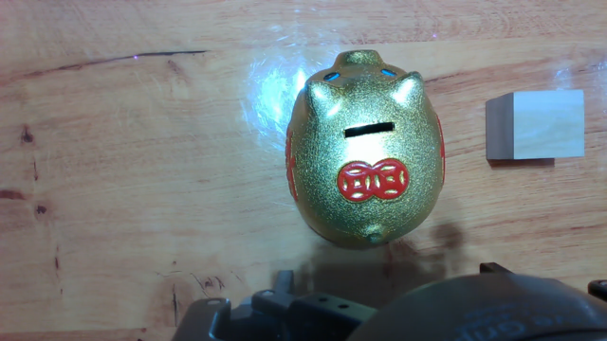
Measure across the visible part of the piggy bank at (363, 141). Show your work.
Physical size ≈ 15.5 cm
Endpoints: (357, 50), (372, 246)
Size in pixels = sqrt((372 - 357)^2 + (246 - 50)^2) = 197 px
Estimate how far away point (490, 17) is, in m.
0.415
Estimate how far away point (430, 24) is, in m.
0.417
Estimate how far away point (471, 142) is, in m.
0.423
